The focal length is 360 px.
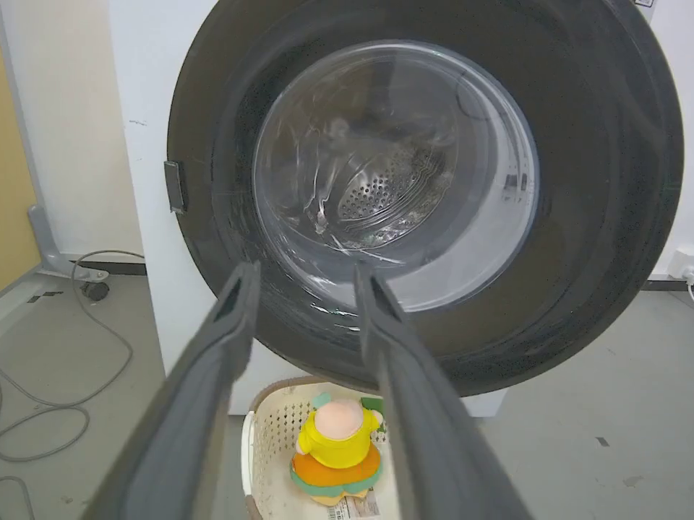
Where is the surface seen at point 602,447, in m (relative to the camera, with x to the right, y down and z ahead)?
(0.499, 0.367, 0.721)

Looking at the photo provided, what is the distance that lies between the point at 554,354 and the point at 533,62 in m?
0.290

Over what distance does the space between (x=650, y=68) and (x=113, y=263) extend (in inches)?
49.57

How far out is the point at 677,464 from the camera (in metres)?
0.696

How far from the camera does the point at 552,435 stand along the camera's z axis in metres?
0.734

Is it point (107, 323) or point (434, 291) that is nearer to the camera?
point (434, 291)

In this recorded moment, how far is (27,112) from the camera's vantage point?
2.699 feet

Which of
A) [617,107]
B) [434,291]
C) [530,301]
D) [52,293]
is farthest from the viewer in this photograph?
[52,293]

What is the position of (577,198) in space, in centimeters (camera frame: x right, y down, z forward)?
(22.8, -6.2, 36.6)

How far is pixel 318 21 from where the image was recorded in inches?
13.31

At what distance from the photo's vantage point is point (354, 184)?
508 mm

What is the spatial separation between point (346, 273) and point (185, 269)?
0.778 ft

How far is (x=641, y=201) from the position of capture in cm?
31.5

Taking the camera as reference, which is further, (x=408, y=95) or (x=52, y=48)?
(x=52, y=48)

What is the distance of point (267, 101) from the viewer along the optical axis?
0.402m

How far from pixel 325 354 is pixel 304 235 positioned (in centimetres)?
17.5

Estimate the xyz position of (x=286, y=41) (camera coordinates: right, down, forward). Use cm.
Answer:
(-6.2, -22.4, 34.9)

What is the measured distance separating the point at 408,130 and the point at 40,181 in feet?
3.469

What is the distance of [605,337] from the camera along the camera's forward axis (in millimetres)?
1031

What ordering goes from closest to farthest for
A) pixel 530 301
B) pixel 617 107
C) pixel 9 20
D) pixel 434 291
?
pixel 617 107 → pixel 530 301 → pixel 434 291 → pixel 9 20

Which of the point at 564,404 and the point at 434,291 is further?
the point at 564,404

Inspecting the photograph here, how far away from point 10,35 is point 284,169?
2.913 feet

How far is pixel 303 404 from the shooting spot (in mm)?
594
